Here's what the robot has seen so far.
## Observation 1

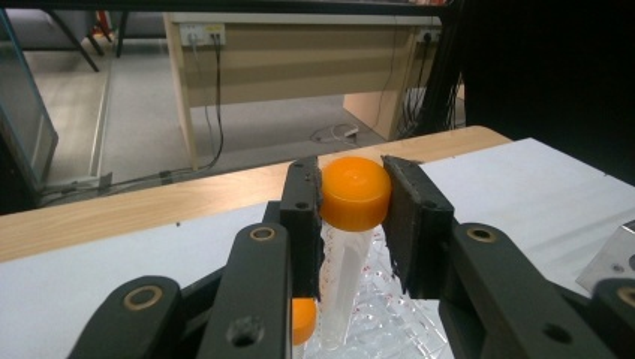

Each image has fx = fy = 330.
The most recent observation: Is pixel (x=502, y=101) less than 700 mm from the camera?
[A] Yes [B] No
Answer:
[B] No
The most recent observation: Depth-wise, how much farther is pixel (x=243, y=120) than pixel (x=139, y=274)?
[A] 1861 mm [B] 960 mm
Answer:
[A] 1861 mm
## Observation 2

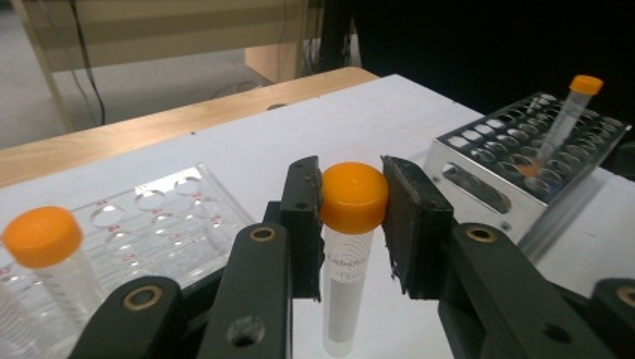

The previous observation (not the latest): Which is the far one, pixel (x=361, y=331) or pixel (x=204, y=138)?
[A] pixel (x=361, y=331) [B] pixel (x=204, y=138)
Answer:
[B] pixel (x=204, y=138)
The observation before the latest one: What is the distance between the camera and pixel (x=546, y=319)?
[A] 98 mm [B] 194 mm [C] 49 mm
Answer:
[C] 49 mm
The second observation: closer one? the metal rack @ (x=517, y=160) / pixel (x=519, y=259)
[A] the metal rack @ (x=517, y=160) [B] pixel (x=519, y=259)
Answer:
[B] pixel (x=519, y=259)
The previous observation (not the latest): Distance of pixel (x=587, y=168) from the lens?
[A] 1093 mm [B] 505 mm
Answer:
[B] 505 mm
